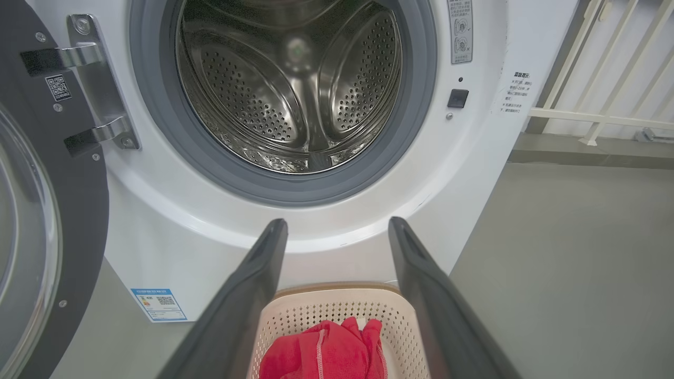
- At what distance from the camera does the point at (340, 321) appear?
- 19 inches
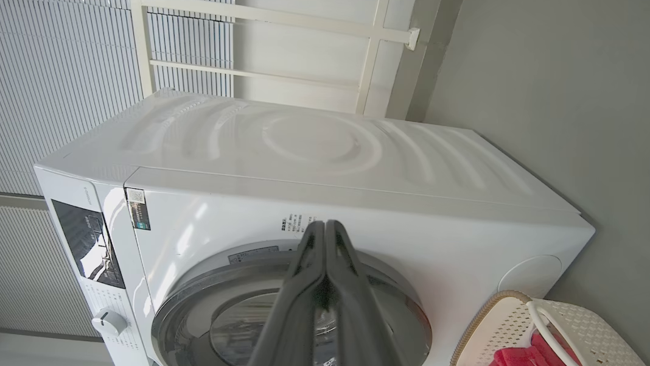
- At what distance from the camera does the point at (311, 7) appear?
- 42 inches
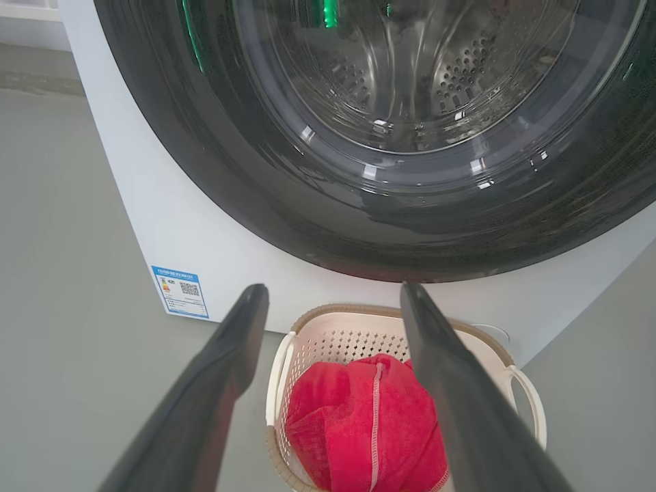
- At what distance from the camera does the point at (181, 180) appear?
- 14 inches
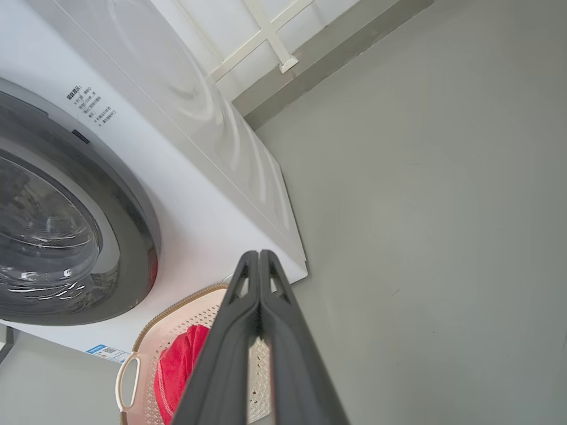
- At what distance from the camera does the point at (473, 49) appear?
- 29 inches
